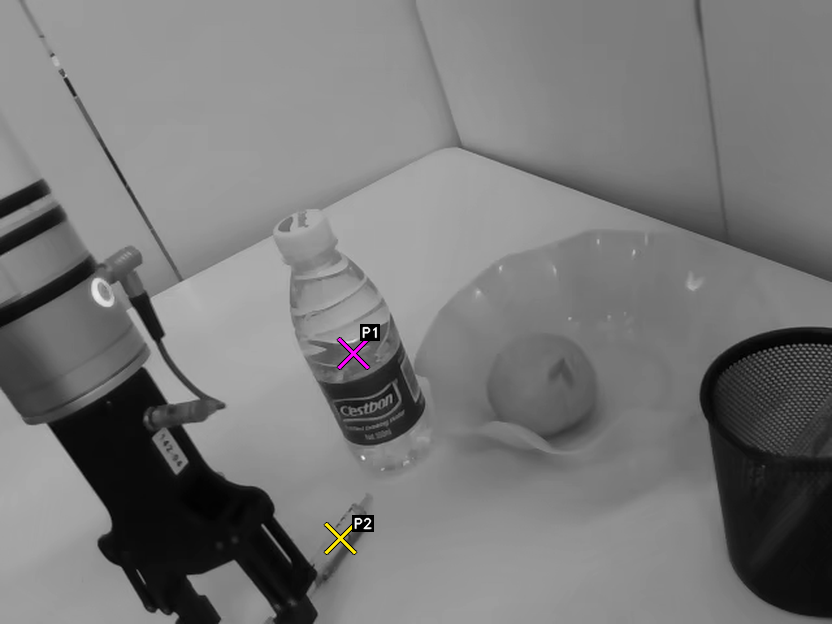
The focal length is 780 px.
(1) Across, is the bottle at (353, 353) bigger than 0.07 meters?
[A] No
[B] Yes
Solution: [A]
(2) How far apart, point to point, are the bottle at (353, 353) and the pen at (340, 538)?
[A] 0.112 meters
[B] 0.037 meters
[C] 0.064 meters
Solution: [A]
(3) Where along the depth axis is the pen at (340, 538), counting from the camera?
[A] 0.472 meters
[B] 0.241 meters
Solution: [A]
